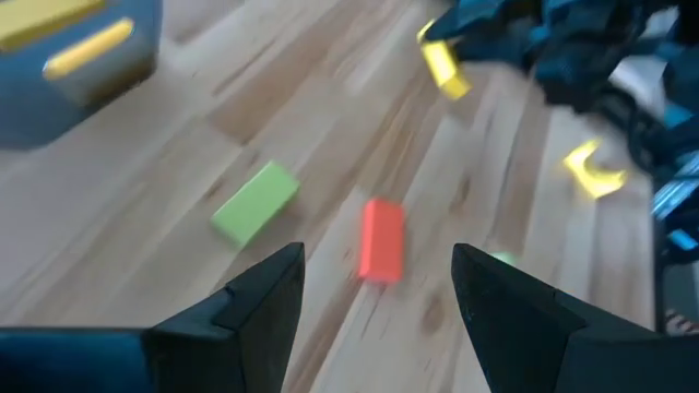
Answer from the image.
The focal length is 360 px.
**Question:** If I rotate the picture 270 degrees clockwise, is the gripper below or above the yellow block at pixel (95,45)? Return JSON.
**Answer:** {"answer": "above"}

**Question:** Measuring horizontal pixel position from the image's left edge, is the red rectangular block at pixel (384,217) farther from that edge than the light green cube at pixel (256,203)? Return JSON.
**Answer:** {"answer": "yes"}

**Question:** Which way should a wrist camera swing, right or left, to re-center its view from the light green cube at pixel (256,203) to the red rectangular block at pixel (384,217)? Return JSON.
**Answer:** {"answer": "right"}

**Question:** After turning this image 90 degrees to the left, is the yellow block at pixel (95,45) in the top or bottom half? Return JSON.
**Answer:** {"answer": "bottom"}

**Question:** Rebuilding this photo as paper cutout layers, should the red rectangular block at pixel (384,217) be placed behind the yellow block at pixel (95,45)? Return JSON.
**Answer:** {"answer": "yes"}

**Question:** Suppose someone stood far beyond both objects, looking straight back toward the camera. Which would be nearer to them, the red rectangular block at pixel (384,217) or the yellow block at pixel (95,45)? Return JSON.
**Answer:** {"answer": "the red rectangular block"}

